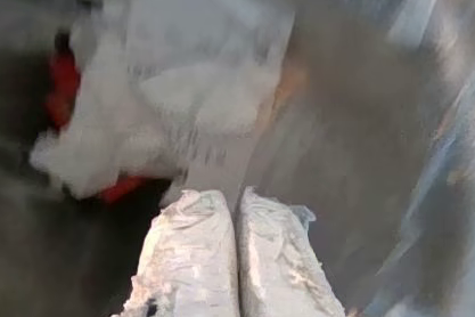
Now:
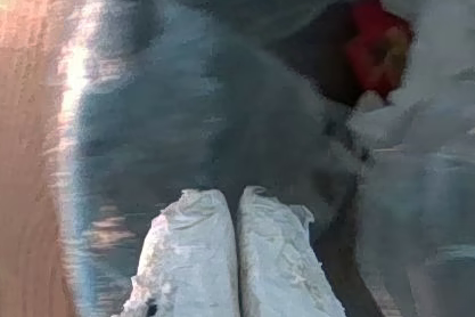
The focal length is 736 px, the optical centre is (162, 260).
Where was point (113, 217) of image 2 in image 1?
out of view
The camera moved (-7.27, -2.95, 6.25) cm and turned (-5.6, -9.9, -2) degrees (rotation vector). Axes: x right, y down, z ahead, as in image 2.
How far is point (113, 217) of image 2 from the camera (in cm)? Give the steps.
Same point in image 1: out of view, so can't triangulate
Estimated depth: about 13.9 cm
